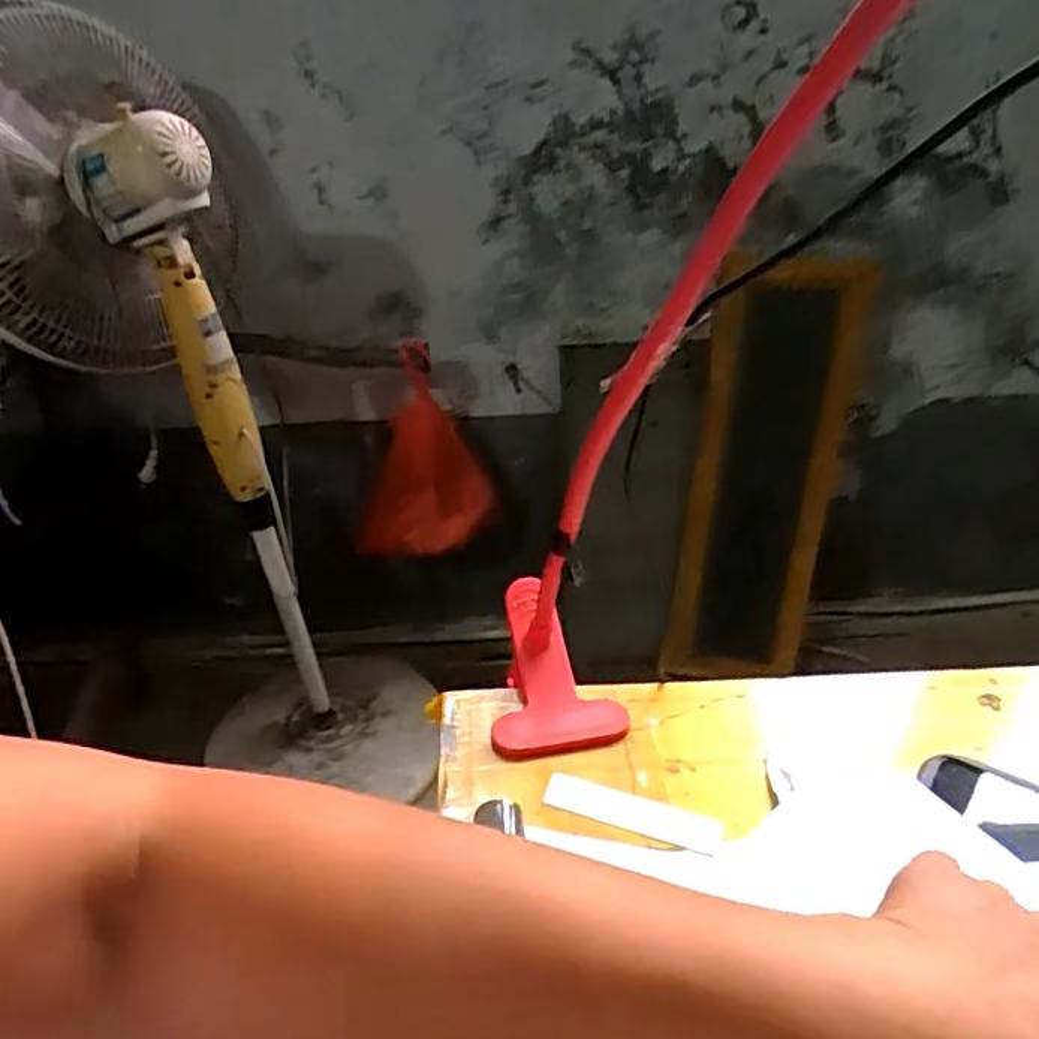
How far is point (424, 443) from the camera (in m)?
1.339
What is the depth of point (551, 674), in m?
0.457
